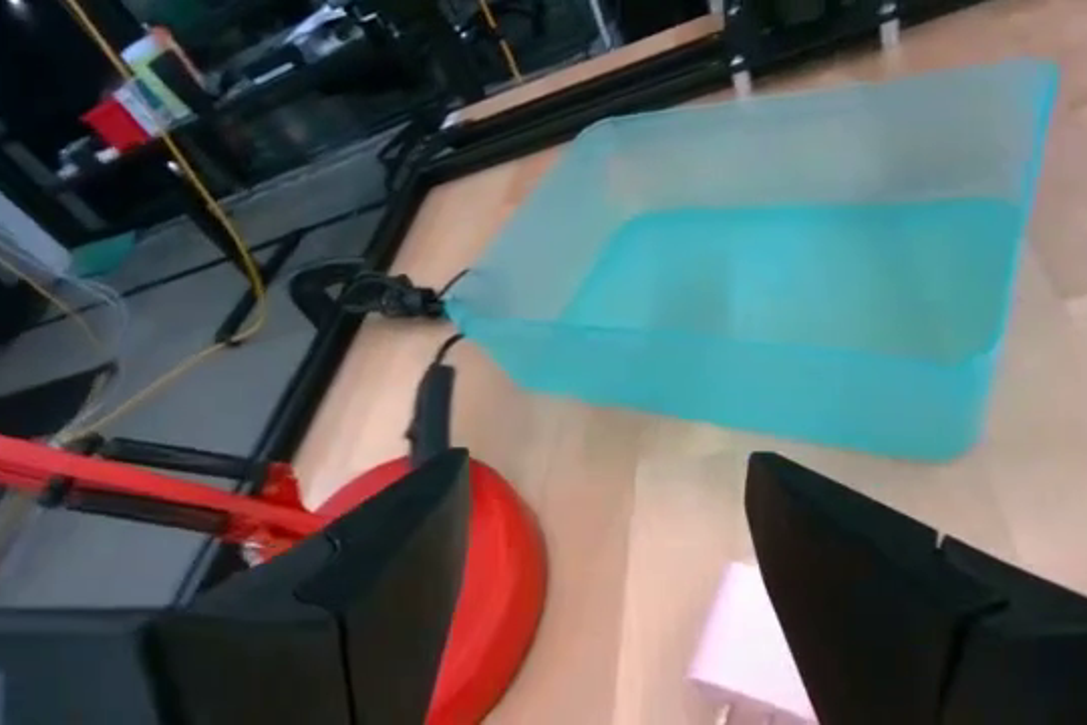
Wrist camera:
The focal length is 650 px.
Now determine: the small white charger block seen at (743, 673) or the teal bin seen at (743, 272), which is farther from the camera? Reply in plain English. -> The teal bin is further away.
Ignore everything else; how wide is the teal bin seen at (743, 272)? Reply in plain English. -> Something like 25.0 centimetres.
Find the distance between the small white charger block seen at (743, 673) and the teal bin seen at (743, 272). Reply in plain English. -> Looks like 22.9 centimetres.
